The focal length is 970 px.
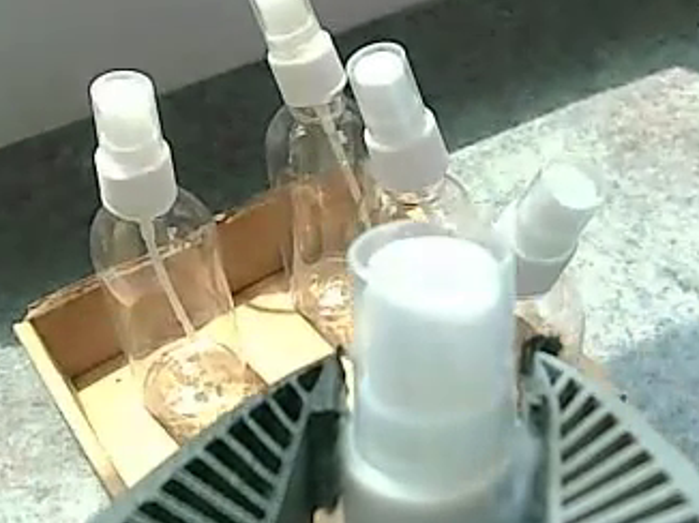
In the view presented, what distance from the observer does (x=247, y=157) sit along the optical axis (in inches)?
18.34

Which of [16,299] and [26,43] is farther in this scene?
[26,43]

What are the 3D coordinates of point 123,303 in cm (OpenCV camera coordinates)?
(-7.5, 1.4, 32.4)

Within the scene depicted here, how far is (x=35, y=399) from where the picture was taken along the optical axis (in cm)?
37.7

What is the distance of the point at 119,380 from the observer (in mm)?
379

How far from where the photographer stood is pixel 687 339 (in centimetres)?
38.0

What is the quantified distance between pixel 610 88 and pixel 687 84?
1.58 inches

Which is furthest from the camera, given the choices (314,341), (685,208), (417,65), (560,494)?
(417,65)

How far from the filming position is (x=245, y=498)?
10.6 centimetres

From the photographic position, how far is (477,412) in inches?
4.11

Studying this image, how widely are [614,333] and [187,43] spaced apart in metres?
0.26

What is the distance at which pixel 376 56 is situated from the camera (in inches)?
10.85

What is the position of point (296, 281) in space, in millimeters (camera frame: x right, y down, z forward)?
(-21, 8, 394)

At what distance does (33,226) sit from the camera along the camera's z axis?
0.44 metres

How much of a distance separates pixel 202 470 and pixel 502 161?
0.36 meters

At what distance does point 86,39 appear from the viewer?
46.3 centimetres

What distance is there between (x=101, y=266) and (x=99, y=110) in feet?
0.20

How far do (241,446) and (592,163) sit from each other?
1.204ft

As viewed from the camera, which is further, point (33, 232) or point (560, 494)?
point (33, 232)

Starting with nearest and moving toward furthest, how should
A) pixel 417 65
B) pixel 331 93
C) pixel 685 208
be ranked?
pixel 331 93
pixel 685 208
pixel 417 65

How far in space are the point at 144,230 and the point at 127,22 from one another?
0.20 m

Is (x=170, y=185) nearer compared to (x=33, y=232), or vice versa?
(x=170, y=185)

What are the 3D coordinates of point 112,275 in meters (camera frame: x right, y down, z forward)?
(-0.076, 0.004, 0.315)
